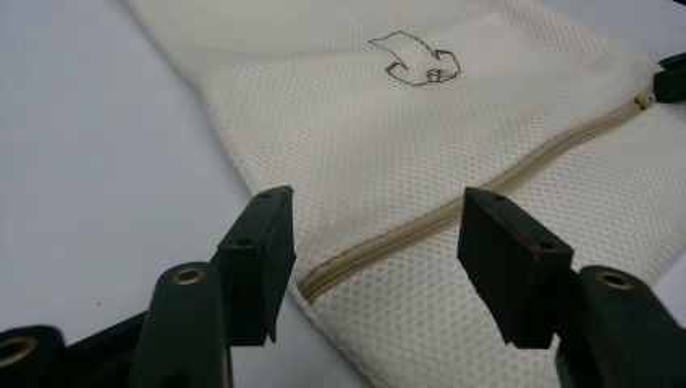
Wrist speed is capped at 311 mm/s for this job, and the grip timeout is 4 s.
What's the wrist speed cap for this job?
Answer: The wrist speed is capped at 311 mm/s.
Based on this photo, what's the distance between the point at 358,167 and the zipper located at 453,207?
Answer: 5.5 cm
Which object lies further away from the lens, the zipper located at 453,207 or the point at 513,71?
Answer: the point at 513,71
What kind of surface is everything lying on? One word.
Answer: Table
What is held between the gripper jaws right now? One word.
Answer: Nothing
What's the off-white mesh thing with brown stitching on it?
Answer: A zippered mesh bag
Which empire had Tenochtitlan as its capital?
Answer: The Aztec Empire
